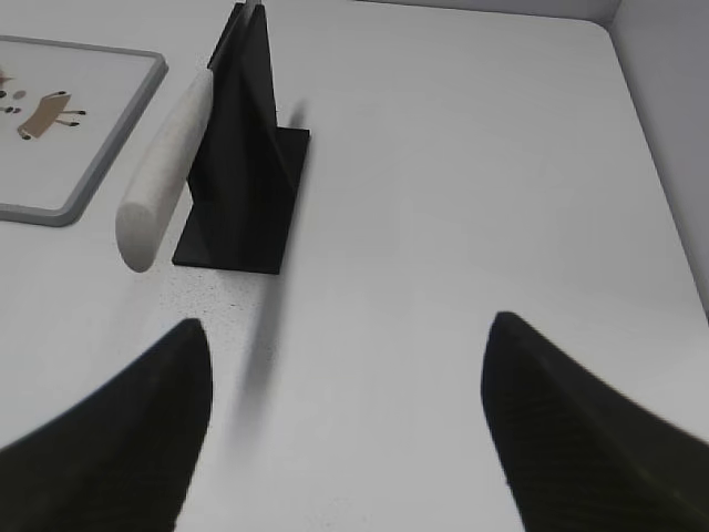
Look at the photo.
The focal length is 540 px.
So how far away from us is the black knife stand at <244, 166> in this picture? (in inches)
Around 14.7 in
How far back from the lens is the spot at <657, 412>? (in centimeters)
Around 33.8 cm
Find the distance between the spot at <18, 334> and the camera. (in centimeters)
Around 35.4 cm
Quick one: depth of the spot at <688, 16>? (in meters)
Around 0.471 m
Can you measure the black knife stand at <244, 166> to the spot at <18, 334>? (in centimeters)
Around 18.1 cm
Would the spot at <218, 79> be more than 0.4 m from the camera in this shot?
No
